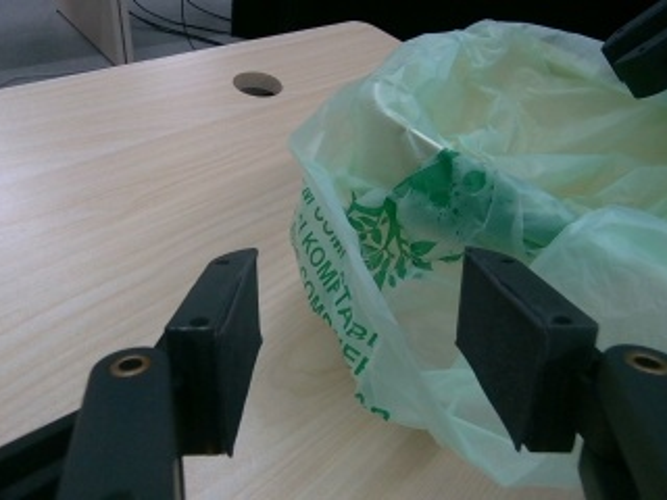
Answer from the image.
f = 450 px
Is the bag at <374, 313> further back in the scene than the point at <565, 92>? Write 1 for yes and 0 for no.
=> 0
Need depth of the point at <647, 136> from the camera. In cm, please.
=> 24 cm
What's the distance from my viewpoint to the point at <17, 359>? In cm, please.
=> 22 cm
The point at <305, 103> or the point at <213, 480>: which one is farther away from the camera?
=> the point at <305, 103>
